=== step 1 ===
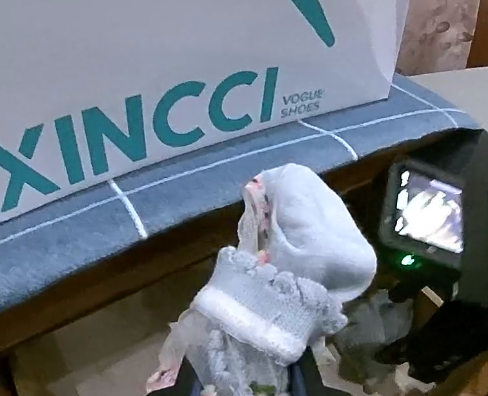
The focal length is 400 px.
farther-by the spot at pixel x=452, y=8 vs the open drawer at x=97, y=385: 0.340 m
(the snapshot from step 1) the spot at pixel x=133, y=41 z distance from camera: 0.161 m
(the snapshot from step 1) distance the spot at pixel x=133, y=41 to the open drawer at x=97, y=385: 0.300 m
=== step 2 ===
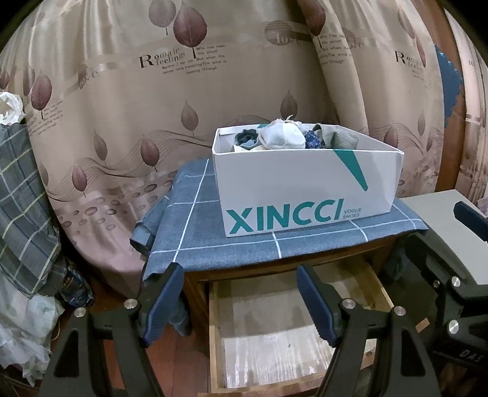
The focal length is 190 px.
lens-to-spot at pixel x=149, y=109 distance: 0.458 m
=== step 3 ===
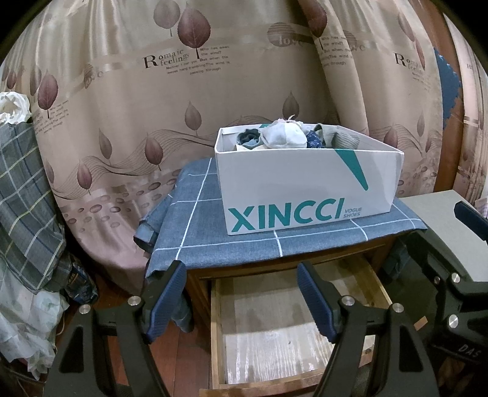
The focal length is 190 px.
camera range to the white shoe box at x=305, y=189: 0.221 m
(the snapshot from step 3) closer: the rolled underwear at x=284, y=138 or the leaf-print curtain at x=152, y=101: the rolled underwear
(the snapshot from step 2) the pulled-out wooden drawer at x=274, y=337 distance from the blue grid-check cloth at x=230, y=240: 0.240 m
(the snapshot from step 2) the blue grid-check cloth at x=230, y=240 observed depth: 0.245 m
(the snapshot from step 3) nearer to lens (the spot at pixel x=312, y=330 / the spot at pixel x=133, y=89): the spot at pixel x=312, y=330
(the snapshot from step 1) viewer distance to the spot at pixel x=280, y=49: 0.209 m
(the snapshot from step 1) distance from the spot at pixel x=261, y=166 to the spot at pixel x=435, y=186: 0.108 m
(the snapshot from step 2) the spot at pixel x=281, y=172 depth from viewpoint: 0.213 m
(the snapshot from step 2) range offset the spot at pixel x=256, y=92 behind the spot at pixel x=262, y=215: 0.237 m
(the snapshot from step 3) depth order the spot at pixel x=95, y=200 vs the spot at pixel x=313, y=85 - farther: the spot at pixel x=95, y=200
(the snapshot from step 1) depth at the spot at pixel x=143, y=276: 0.239 m
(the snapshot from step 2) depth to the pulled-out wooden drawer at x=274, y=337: 0.304 m
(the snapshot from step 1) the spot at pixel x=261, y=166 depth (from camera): 0.200 m
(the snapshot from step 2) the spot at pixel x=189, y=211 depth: 0.314 m
